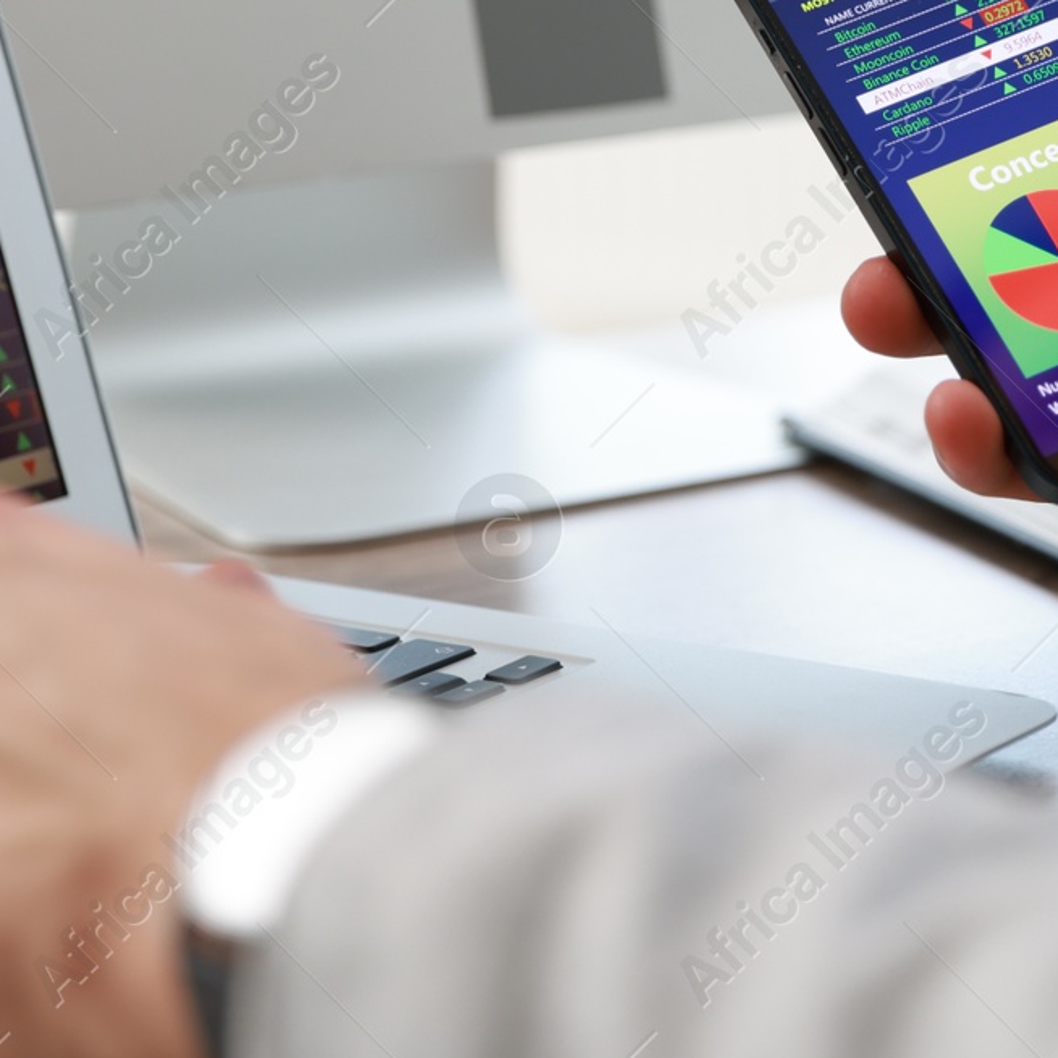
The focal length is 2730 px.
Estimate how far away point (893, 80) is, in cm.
61.3
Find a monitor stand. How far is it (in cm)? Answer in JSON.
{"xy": [374, 369], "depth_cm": 80.1}
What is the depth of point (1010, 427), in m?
0.583
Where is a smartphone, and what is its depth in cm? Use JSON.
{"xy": [1026, 148], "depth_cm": 61.1}
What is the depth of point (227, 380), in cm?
79.6
